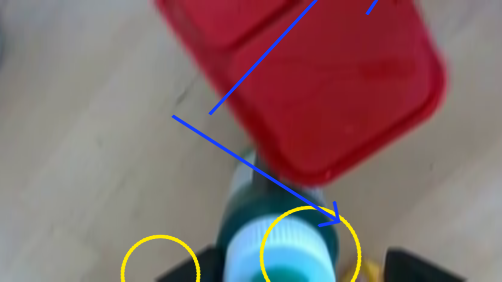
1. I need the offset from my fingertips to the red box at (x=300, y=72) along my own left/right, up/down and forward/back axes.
The displacement from the fingertips to the red box at (x=300, y=72) in the end-effector frame is 0.1 inches left, 2.0 inches up and 0.2 inches back.
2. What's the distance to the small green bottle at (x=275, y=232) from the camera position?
The camera is separated from the small green bottle at (x=275, y=232) by 3.6 inches.
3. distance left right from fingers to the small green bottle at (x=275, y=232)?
Measured sideways from the fingers, the position of the small green bottle at (x=275, y=232) is 0.3 inches left.
